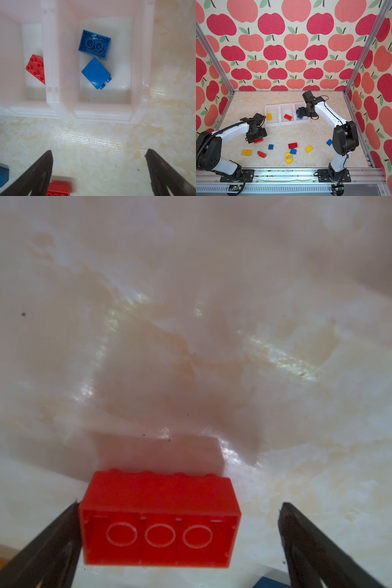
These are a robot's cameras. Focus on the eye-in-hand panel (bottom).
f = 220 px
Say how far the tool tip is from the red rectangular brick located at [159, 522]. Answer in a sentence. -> The distance separating the red rectangular brick located at [159, 522] from the fingertips is 9 mm.
